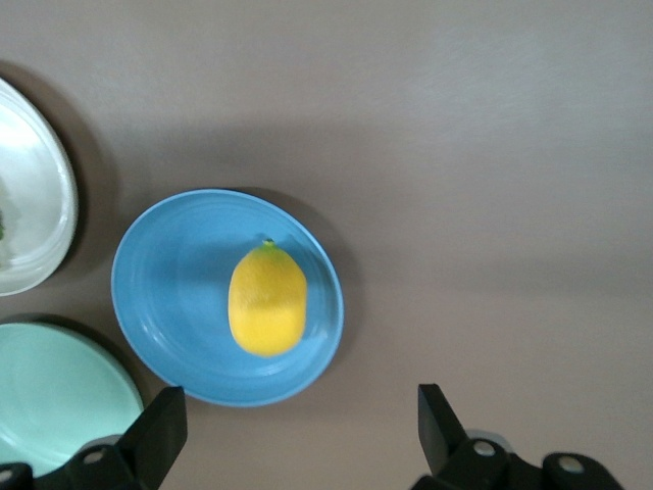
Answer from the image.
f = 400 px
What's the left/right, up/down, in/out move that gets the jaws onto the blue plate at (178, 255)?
Left: 0.121 meters; up: 0.030 meters; forward: 0.191 meters
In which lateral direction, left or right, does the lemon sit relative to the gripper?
Left
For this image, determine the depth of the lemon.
0.284 meters
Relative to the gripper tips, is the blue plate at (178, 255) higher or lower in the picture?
Higher
